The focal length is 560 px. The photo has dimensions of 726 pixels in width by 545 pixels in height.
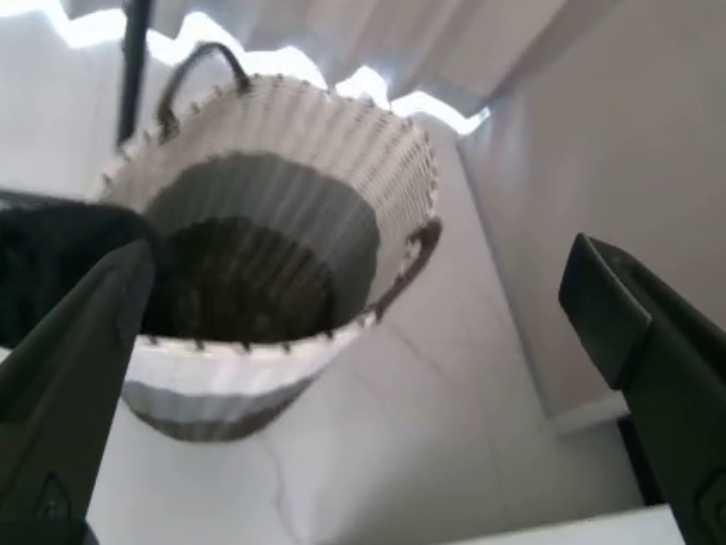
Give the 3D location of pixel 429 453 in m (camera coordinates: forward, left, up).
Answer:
(1.059, -0.125, -0.342)

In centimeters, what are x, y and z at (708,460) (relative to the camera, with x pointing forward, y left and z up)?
(13.9, -8.3, -4.6)

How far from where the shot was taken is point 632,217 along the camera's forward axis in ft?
3.756

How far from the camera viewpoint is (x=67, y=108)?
3.443 feet

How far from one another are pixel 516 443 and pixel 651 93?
762mm

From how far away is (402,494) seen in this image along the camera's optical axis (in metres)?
0.992

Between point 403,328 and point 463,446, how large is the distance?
260 mm

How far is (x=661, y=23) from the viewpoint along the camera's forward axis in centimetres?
114.0

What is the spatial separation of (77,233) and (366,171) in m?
0.512

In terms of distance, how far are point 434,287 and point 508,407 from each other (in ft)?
0.983

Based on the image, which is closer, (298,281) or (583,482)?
(298,281)

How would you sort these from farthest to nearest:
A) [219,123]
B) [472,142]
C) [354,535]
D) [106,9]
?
[472,142], [106,9], [354,535], [219,123]

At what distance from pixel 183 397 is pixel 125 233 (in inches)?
8.68

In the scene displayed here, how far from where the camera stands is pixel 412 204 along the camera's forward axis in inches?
29.97

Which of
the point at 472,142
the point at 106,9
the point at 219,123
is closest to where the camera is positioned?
the point at 219,123

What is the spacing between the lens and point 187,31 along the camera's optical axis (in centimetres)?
120.0

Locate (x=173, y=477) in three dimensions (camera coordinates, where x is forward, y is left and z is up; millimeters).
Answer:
(832, 294, -317)

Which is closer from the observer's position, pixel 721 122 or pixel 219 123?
pixel 219 123

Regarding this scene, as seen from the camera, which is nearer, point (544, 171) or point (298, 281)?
point (298, 281)

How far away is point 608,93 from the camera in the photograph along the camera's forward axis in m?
1.224

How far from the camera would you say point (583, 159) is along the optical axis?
125.3cm

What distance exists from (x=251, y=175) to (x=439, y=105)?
30.61 inches

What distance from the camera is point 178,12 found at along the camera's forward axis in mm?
1160
